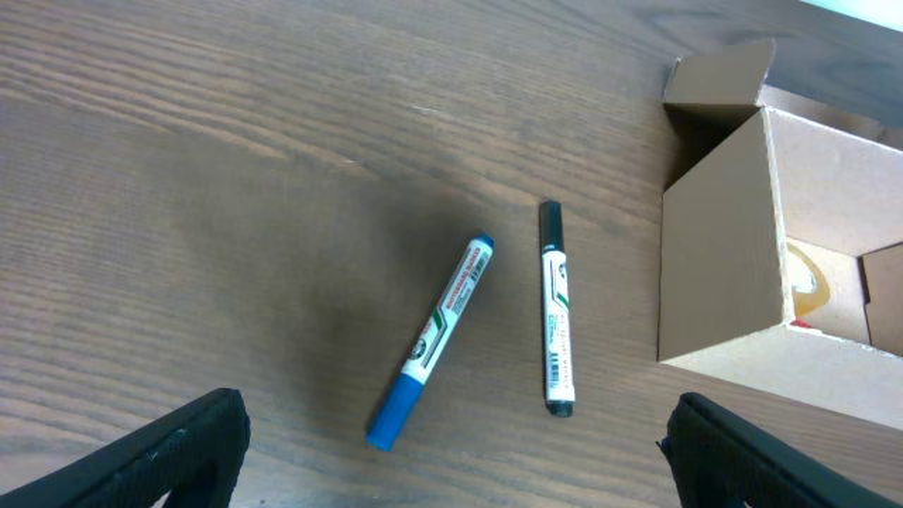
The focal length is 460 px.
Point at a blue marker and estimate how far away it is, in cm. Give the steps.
Position in the image: (405, 392)
Endpoints: (377, 447), (487, 235)
Span in pixels = sqrt((487 - 377)^2 + (447 - 235)^2) = 239 px
True span ≈ 13.8 cm
Depth = focal length * true span / span in pixels = 460 * 13.8 / 239 = 26.6 cm
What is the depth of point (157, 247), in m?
0.265
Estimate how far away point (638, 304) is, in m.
0.311
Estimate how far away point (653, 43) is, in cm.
42.5
